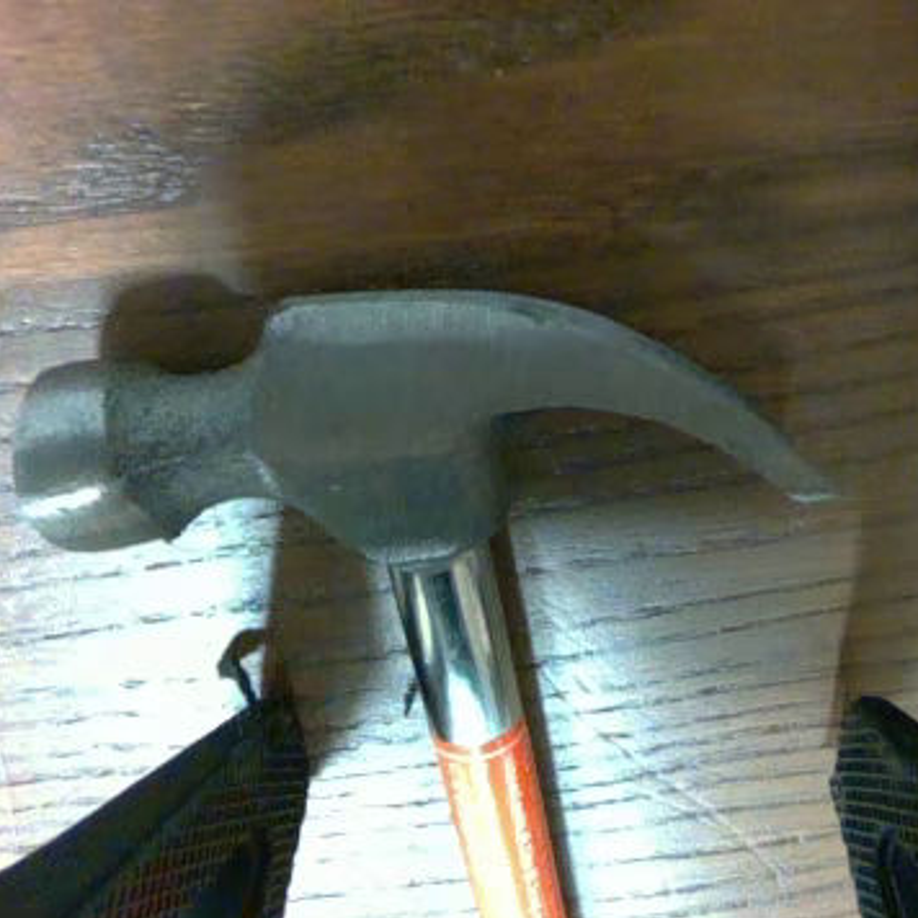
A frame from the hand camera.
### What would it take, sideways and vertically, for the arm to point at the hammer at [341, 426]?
1.7 cm left, 4.6 cm up

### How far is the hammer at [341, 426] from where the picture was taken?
6.7 cm

